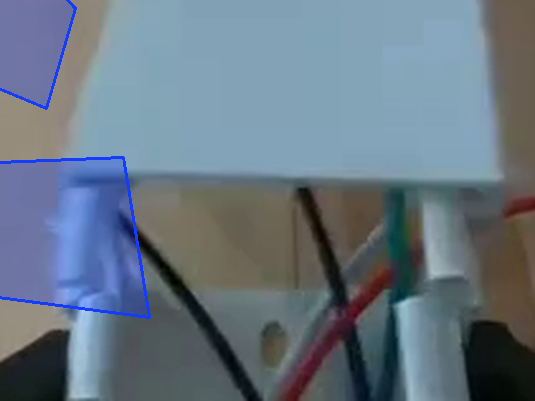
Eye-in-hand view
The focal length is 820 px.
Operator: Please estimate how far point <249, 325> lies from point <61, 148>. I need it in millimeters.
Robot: 53 mm.
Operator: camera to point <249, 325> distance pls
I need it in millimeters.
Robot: 133 mm.
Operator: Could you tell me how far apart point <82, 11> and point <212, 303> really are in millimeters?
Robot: 77 mm.
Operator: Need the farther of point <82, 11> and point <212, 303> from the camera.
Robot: Point <82, 11>.
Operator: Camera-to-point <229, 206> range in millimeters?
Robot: 146 mm.
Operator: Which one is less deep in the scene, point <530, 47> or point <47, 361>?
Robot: Point <47, 361>.
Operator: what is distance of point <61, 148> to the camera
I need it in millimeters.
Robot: 156 mm.
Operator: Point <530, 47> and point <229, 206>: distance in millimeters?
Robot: 66 mm.
